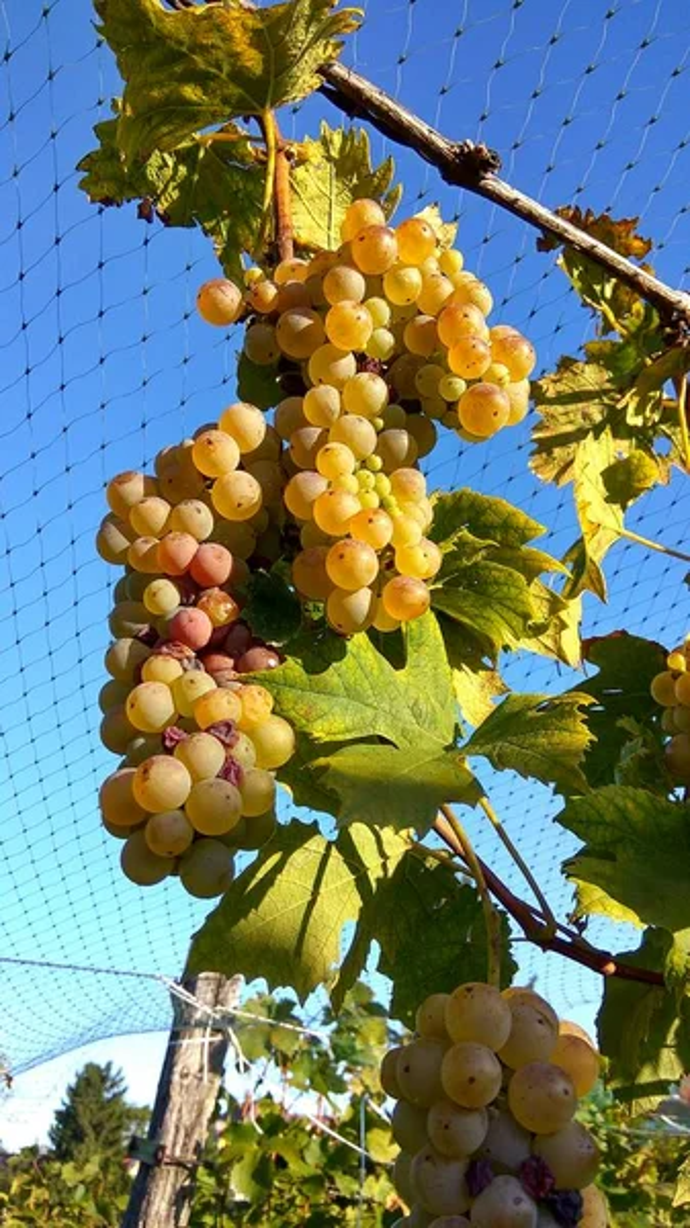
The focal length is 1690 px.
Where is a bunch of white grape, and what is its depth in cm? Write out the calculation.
Location: (191, 662)
Opposite edges: (187, 887), (203, 428)
Apparent span = √((203 - 187)² + (887 - 428)²) = 459 px
True span ≈ 12.5 cm
Depth = focal length × true span / apparent span = 1690 × 12.5 / 459 = 46.0 cm
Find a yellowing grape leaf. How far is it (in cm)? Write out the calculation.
Location: (336, 185)
Opposite edges: (297, 244), (367, 136)
Apparent span = √((367 - 297)² + (244 - 136)²) = 129 px
True span ≈ 4.6 cm
Depth = focal length × true span / apparent span = 1690 × 4.6 / 129 = 60.3 cm
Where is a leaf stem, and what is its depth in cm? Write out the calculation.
Location: (484, 897)
Opposite edges: (449, 807), (498, 987)
Apparent span = √((498 - 449)² + (987 - 807)²) = 187 px
True span ≈ 5.3 cm
Depth = focal length × true span / apparent span = 1690 × 5.3 / 187 = 47.9 cm
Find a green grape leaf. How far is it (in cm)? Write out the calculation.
Location: (295, 907)
Opposite edges: (193, 971), (392, 831)
Apparent span = √((392 - 193)² + (971 - 831)²) = 243 px
True span ≈ 7.3 cm
Depth = focal length × true span / apparent span = 1690 × 7.3 / 243 = 50.8 cm
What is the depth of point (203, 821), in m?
0.422
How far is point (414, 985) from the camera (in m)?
0.518
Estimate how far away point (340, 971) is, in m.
0.516
